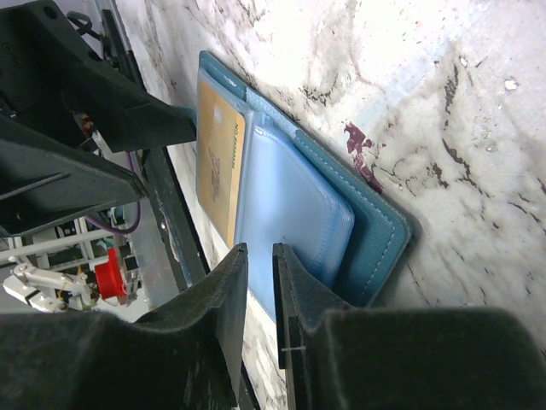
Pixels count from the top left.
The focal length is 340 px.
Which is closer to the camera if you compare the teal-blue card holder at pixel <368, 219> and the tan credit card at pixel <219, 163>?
The teal-blue card holder

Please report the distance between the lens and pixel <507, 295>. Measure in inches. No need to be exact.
3in

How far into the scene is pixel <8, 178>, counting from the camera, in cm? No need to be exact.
17cm

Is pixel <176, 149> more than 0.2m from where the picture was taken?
Yes

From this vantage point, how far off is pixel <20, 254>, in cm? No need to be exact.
178cm

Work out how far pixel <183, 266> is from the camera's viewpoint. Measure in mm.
363mm

